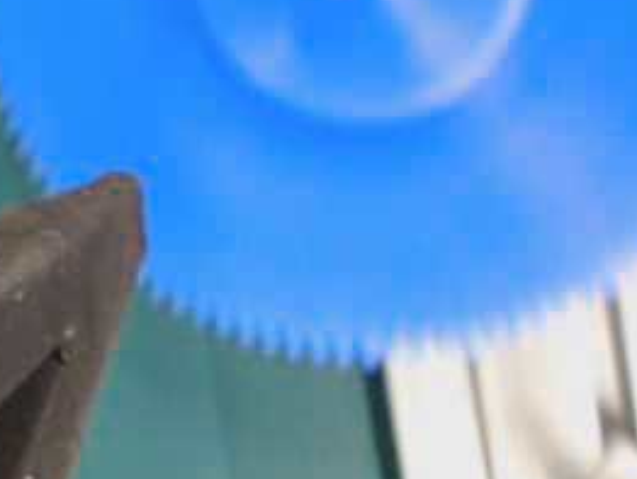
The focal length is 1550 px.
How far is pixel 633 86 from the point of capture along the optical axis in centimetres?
27.4

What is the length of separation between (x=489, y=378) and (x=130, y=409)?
0.090 meters

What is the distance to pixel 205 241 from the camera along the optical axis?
0.974 feet

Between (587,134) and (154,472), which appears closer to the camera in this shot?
(587,134)

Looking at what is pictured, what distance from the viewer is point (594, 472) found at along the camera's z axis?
31.4cm

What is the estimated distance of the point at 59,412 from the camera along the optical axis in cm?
14.7

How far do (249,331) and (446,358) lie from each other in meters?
0.046

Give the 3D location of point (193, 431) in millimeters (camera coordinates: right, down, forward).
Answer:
(-28, 44, 360)

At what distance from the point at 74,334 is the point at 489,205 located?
0.479ft

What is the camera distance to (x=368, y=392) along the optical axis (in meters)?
0.350

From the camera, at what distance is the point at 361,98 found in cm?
27.5

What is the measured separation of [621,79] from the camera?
27.4cm

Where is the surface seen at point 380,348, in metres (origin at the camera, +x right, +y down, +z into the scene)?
(0.012, 0.021, 0.297)

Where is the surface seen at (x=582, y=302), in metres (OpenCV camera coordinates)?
(0.049, 0.012, 0.288)

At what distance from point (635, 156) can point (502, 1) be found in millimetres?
38

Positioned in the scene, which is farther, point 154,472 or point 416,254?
point 154,472

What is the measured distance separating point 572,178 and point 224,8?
7.0 centimetres

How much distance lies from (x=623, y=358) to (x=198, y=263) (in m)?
0.089

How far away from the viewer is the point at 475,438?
32.5cm

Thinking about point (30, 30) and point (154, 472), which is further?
point (154, 472)

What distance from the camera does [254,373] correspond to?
35.4cm
